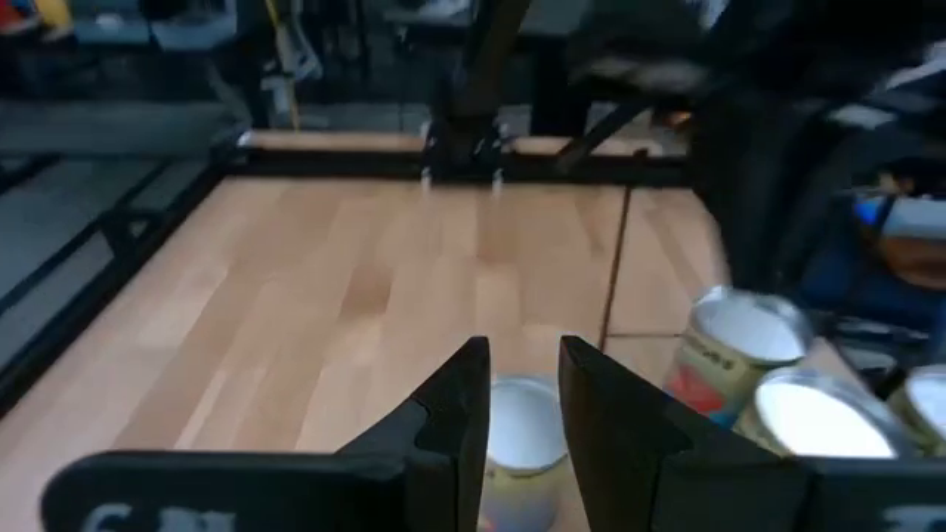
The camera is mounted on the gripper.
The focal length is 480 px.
With the gripper as reference, the silver-topped can @ (x=918, y=401) sits to the right.
Along the gripper's pointing direction, the silver-topped can @ (x=918, y=401) lies ahead of the fingertips by 11.4 cm.
To bring the jaws onto the silver-topped can @ (x=918, y=401) vertically in the wrist view, the gripper should travel 9.3 cm down.
